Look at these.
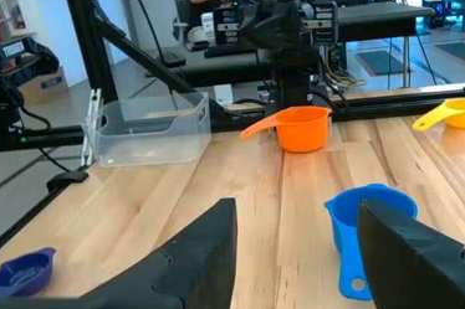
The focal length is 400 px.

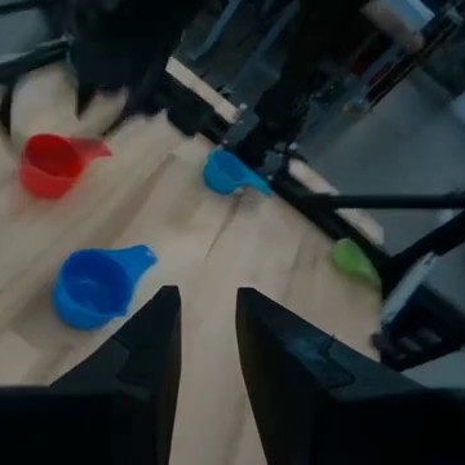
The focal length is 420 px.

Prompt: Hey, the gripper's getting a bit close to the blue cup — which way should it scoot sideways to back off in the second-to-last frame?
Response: left

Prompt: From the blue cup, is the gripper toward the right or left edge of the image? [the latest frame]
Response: right

